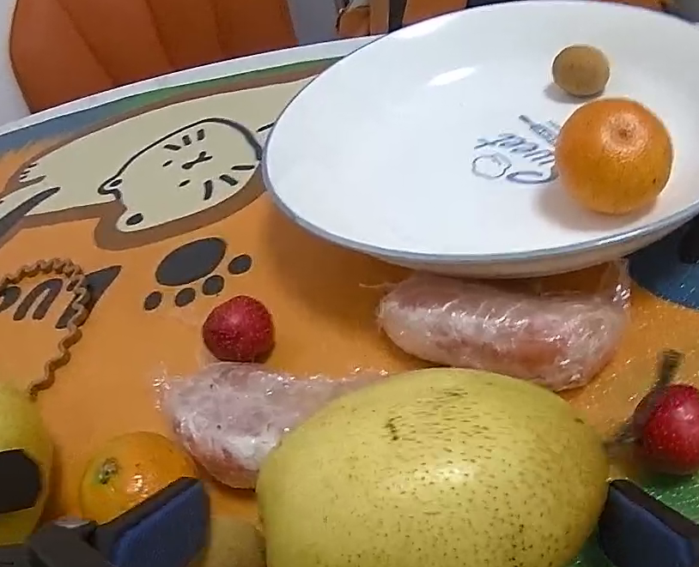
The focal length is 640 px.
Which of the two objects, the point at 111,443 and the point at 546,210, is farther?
the point at 546,210

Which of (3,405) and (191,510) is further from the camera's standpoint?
(3,405)

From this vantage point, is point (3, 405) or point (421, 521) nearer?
point (421, 521)

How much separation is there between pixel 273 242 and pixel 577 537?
203 millimetres

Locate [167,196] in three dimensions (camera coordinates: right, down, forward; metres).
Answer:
(-0.103, -0.050, 0.352)

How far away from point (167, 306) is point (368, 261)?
0.303ft

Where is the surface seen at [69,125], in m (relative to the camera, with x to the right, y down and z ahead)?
(-0.249, -0.142, 0.519)

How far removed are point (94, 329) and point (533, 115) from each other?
229 millimetres

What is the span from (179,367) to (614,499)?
177mm

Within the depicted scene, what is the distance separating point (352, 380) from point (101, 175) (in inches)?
11.40

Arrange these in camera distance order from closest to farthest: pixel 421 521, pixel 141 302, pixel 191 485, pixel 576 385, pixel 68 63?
pixel 421 521 → pixel 191 485 → pixel 576 385 → pixel 141 302 → pixel 68 63

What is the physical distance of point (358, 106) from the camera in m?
0.302

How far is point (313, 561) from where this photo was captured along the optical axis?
108 millimetres

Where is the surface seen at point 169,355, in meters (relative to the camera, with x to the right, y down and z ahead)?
(-0.073, 0.028, 0.252)

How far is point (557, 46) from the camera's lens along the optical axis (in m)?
0.301

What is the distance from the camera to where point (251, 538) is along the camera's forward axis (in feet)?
0.526

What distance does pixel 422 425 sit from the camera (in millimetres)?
115

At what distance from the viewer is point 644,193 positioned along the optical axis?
204mm

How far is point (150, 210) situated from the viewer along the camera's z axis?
0.347 meters

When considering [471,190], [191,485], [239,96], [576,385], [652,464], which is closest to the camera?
[191,485]

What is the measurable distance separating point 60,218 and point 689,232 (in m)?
0.357

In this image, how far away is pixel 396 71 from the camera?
313mm

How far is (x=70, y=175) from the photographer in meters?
0.431
